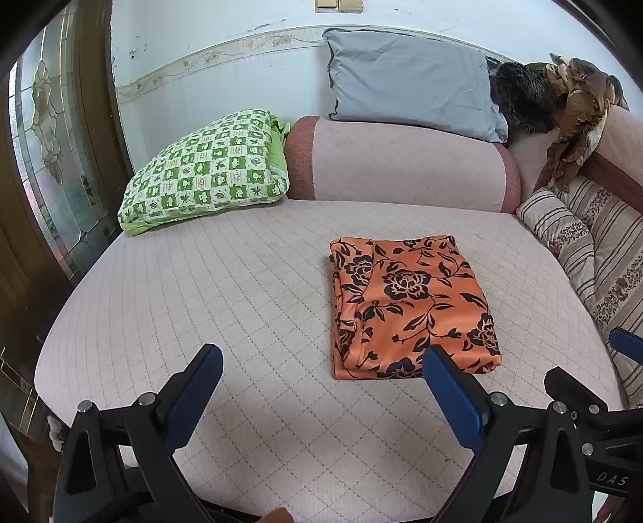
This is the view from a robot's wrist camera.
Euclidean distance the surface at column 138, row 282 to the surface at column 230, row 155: 383 mm
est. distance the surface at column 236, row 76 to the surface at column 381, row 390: 1097 mm
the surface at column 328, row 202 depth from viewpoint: 687 mm
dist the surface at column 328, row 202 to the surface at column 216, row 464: 644 mm
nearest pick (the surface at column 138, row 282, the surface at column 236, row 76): the surface at column 138, row 282
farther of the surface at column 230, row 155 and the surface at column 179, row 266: the surface at column 230, row 155
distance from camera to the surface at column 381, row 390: 269 mm
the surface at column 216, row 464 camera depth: 192 mm
